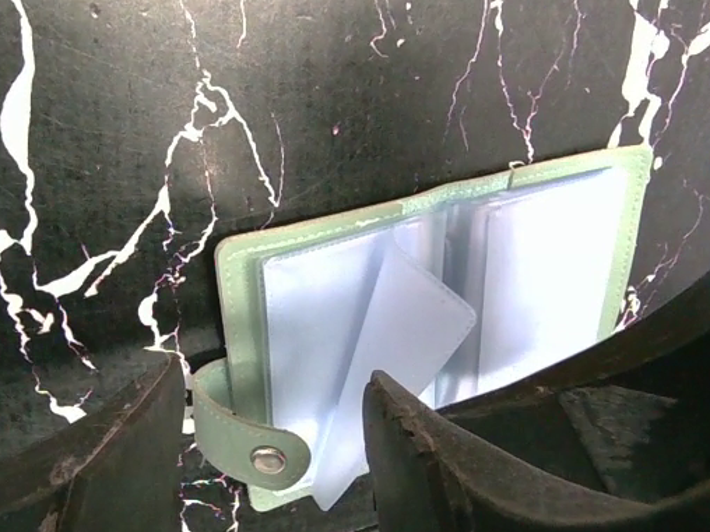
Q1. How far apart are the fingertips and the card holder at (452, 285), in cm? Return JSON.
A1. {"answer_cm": 8.6}

